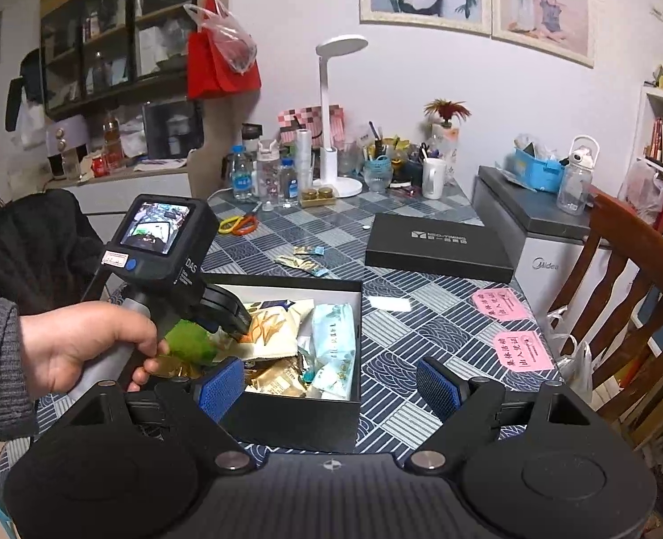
Query: checking depth order, the point at <312, 46> or the point at <462, 217> nearer the camera?
(A) the point at <462, 217>
(B) the point at <312, 46>
Result: A
Query: checking depth order, the point at <108, 210> or the point at <77, 238> nearer the camera?
(A) the point at <108, 210>
(B) the point at <77, 238>
Result: B
Query: checking depth order, the point at <284, 155> or the point at <55, 334> nearer the camera?
(A) the point at <55, 334>
(B) the point at <284, 155>
Result: A
